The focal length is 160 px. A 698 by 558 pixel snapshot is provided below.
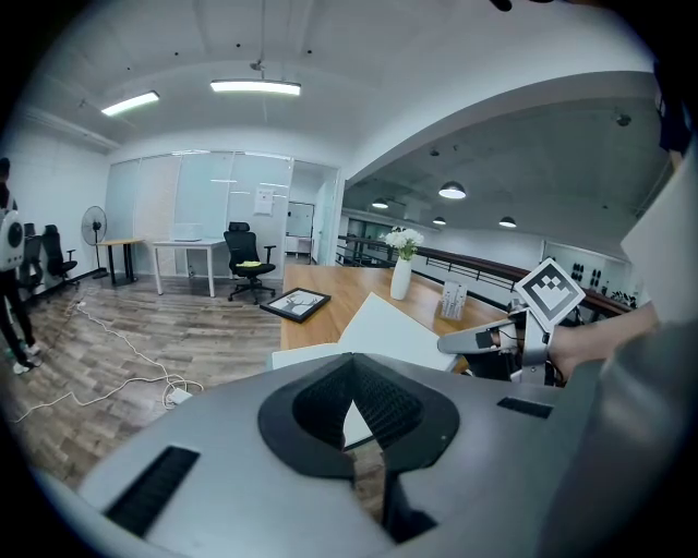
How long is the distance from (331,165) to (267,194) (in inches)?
53.08

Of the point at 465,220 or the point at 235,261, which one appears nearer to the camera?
the point at 235,261

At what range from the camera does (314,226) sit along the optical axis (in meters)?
4.293

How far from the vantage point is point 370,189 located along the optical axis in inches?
194.14

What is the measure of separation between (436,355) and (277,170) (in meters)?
3.519

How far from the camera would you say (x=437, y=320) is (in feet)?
1.772

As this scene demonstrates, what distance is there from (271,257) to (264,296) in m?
1.031

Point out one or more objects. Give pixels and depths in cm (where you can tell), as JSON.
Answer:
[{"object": "flat page", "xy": [311, 354], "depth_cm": 31.6}, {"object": "raised leaf", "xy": [398, 331]}]

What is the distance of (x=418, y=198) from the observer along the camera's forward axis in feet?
16.135

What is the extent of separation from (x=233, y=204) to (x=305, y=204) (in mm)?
1891

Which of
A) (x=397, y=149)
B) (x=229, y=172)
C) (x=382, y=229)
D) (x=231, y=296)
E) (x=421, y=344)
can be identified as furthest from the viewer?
(x=382, y=229)

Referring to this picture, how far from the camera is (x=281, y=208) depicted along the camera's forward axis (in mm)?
2854

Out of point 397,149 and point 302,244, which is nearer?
point 397,149

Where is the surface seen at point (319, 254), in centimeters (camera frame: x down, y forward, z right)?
(-54.0, 417.8, -78.7)

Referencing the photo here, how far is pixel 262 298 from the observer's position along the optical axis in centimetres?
216.6

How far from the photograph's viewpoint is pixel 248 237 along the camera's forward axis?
2.357 m

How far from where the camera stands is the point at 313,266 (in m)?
1.091

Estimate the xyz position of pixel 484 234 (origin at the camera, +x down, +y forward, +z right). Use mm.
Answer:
(-1172, 3914, 3891)
